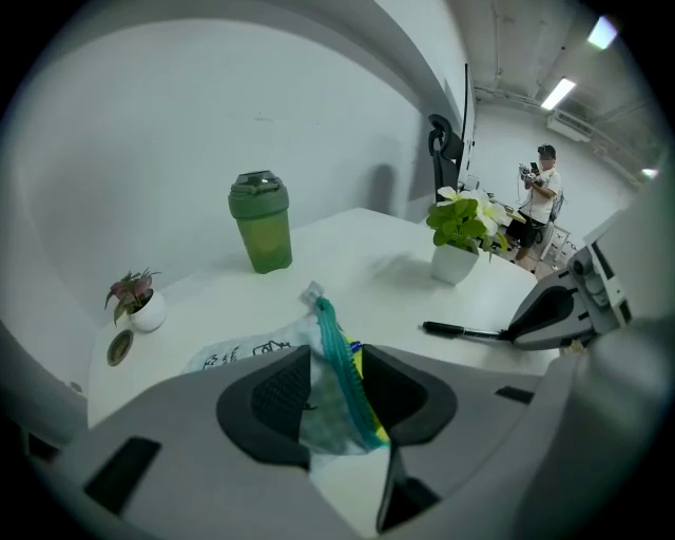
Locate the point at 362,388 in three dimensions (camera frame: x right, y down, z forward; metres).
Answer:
(0.017, 0.081, 0.090)

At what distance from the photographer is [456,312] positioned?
0.189 metres

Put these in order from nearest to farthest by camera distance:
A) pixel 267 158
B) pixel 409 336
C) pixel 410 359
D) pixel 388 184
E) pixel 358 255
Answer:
1. pixel 410 359
2. pixel 409 336
3. pixel 358 255
4. pixel 267 158
5. pixel 388 184

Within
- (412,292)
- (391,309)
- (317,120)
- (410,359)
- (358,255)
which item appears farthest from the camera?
(317,120)

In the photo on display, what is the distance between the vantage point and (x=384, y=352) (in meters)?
0.085

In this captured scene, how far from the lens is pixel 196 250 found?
30.8 centimetres

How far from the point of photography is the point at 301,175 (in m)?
0.436

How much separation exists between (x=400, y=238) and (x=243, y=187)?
1.113ft

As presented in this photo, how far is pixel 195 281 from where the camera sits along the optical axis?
0.237m

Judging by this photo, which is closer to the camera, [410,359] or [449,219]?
[410,359]

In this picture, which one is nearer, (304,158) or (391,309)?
(391,309)

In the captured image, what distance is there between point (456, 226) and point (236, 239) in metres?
0.465

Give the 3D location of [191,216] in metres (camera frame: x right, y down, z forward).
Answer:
(-0.322, -0.112, 0.272)

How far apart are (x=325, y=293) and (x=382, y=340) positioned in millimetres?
99

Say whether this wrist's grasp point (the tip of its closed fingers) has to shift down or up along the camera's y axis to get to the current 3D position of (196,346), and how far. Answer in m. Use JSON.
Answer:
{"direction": "down", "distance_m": 0.042}

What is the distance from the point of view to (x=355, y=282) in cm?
24.4

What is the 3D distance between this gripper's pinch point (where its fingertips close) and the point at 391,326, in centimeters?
9.1

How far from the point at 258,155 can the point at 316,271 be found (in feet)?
1.082

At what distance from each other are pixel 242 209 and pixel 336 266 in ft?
0.565

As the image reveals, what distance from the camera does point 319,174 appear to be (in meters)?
0.478

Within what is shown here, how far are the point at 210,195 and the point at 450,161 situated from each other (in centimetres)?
97.6

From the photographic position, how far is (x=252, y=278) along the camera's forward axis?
24.7 centimetres

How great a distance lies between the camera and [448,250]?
0.207m

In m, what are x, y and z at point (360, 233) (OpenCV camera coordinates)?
(0.059, -0.084, 0.392)

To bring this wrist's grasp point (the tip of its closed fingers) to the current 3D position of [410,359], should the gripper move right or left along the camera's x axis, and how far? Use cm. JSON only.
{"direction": "right", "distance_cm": 3.1}

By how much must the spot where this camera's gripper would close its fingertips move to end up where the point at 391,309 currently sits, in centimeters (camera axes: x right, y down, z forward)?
(6.4, 0.3, 9.0)

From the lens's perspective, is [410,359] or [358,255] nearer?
[410,359]
